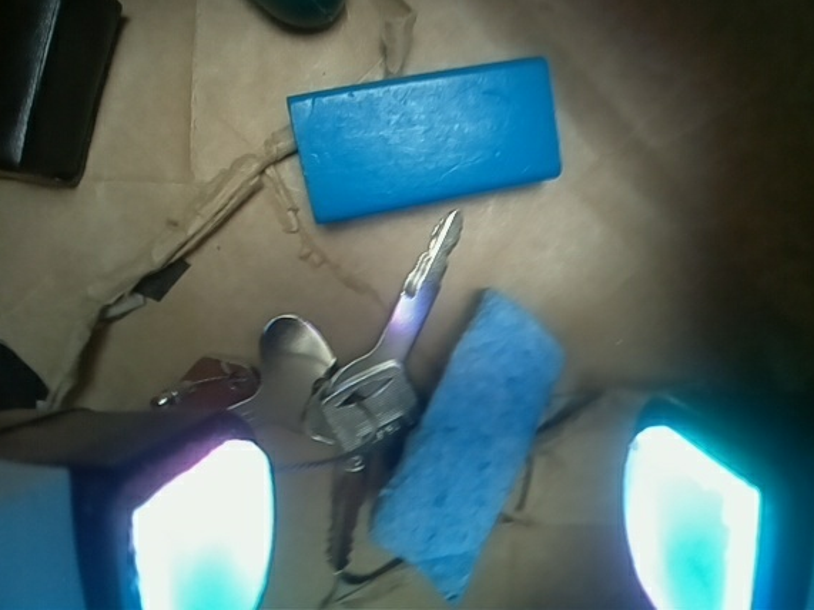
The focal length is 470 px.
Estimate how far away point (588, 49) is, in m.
0.12
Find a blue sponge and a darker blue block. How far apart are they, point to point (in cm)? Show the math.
Blue sponge: at (466, 461), depth ~ 10.8 cm
Darker blue block: at (425, 140), depth ~ 10.9 cm
Gap across the image ~ 7.5 cm
Depth gap = 10.9 - 10.8 = 0.1 cm
Distance = sqrt(gap across the image**2 + depth gap**2) = sqrt(7.5**2 + 0.1**2) = 7.5 cm
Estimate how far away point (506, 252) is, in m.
0.13
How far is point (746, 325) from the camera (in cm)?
13.1
